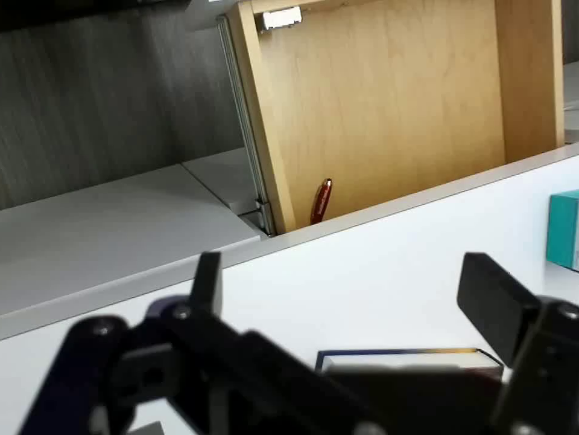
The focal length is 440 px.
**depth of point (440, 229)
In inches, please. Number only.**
17.8

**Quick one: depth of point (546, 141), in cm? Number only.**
60.1

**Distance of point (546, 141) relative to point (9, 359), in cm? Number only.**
65.1

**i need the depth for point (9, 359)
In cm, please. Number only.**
34.2

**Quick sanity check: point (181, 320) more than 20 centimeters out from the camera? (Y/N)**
N

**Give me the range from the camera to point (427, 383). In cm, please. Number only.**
9.4

